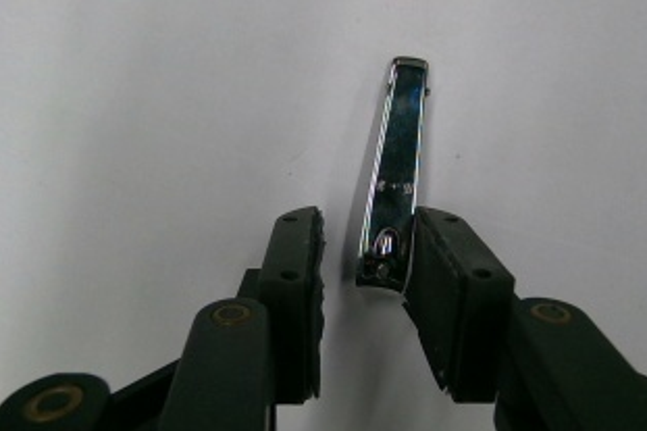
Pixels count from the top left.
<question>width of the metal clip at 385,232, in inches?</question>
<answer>roughly 0.4 inches</answer>
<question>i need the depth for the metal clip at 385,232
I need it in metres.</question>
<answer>The depth is 0.100 metres.</answer>
